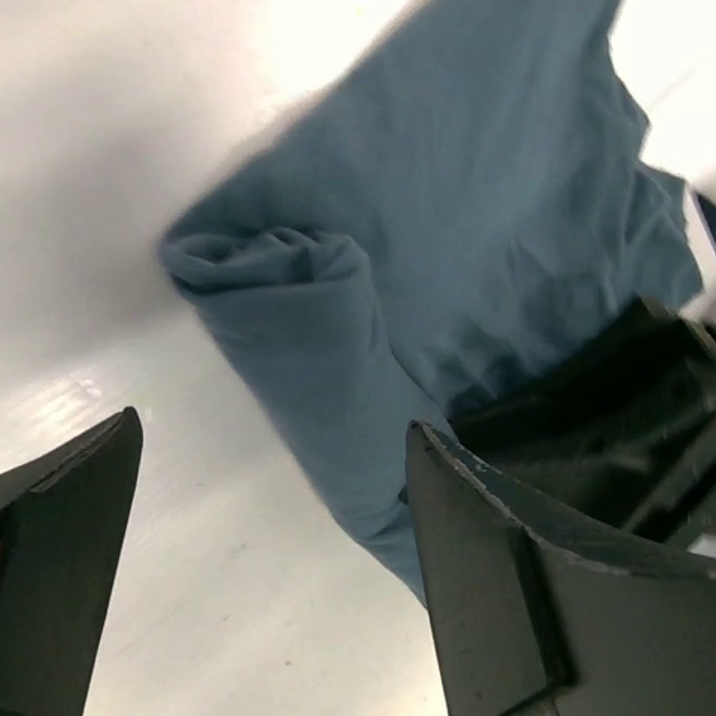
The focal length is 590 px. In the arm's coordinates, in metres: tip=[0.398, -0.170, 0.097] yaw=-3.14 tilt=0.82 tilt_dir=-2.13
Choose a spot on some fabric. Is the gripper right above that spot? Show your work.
Fabric: pixel (463, 215)
Going straight down, the gripper lands at: (172, 365)
Offset right in the picture ~ 0.129 m
Offset up in the picture ~ 0.058 m
Picture right, in the arm's axes = (cos(yaw), sin(yaw)) = (cos(-3.14), sin(-3.14)) = (-1.000, -0.002)
Picture up, in the arm's axes = (-sin(yaw), cos(yaw)) = (0.002, -1.000)
Move = offset right * picture right + offset up * picture up = 0.129 * (-1.000, -0.002) + 0.058 * (0.002, -1.000) = (-0.129, -0.058) m
Target = tip + move = (0.398, -0.170) + (-0.129, -0.058) = (0.269, -0.228) m
Distance to move = sqrt((-0.129)**2 + (-0.058)**2) = 0.141 m
Lined up (within 0.02 m)? 0.141 >= 0.02, so no
